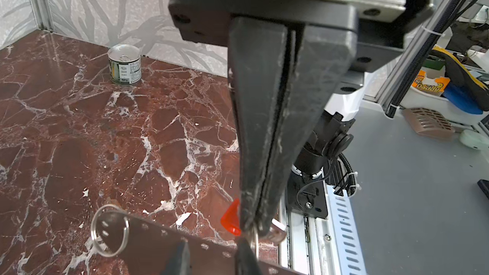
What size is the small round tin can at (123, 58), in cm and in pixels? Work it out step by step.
True size ≈ 9.1 cm
Endpoints: (123, 44), (124, 84)
Size in the image = √((124 − 123)² + (84 − 44)²) = 40 px
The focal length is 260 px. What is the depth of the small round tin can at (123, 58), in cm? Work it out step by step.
Distance from the camera = focal length × true size / size in the image = 260 × 9.1 / 40 = 59.1 cm
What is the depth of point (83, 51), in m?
0.70
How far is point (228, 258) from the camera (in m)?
0.11
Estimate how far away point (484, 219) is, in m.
0.49
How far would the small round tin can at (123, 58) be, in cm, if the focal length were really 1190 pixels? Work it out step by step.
Distance from the camera = focal length × true size / size in the image = 1190 × 9.1 / 40 = 270.7 cm
